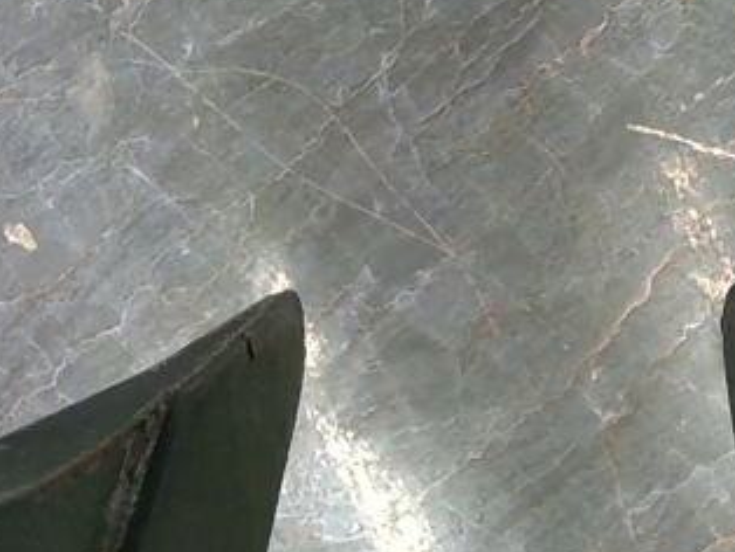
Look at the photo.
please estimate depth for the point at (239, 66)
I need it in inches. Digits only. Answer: 12.0
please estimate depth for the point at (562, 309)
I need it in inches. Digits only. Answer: 12.3
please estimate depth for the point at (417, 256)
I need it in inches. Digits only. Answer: 12.3
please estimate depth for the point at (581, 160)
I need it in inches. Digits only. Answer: 12.1
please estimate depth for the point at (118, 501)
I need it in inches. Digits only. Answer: 3.4
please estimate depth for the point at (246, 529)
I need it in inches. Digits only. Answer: 4.9
